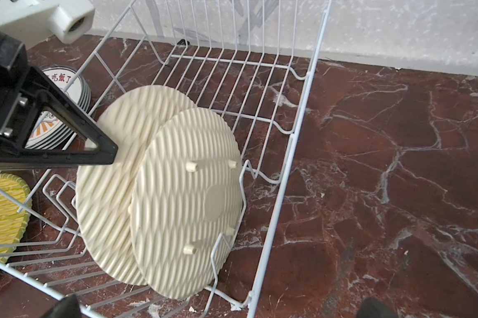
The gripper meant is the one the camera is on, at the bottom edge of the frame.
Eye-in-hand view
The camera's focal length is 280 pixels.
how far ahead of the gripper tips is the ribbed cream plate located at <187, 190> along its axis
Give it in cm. Approx. 15.2 cm.
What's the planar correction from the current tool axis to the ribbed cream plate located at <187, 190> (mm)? Left 28 mm; down 58 mm.
